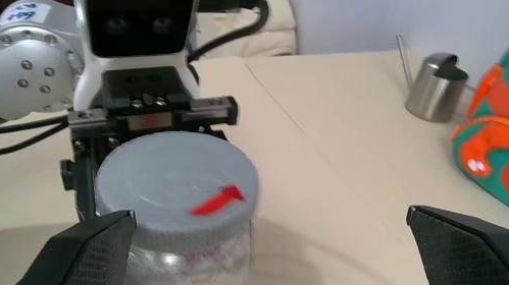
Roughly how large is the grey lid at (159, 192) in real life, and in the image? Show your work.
Real size ~ 4.8 cm
Edge pixels: (96, 192), (257, 192)
Size in pixels = 257 - 96 = 161 px
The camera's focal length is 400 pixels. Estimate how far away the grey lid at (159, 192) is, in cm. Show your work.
Distance = focal length * real size / size in pixels = 400 * 4.8 / 161 = 11.9 cm
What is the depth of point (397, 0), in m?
0.848
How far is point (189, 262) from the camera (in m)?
0.116
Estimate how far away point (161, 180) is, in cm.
12.2
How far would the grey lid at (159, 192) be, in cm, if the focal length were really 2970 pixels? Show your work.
Distance = focal length * real size / size in pixels = 2970 * 4.8 / 161 = 88.5 cm
